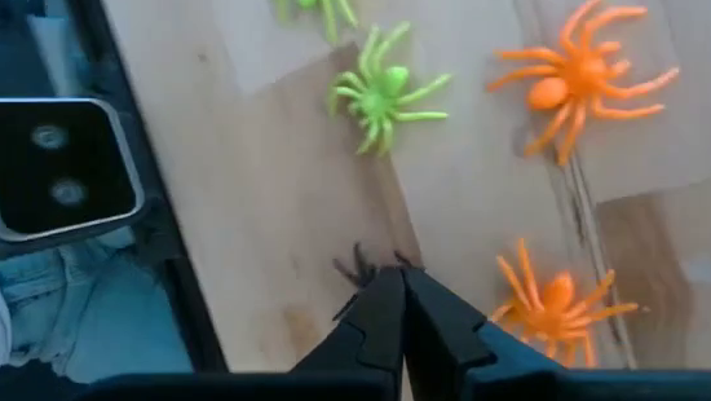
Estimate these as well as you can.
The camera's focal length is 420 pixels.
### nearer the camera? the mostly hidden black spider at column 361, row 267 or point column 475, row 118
point column 475, row 118

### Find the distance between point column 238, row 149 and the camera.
5.4 inches

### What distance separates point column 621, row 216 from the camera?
3.4 inches

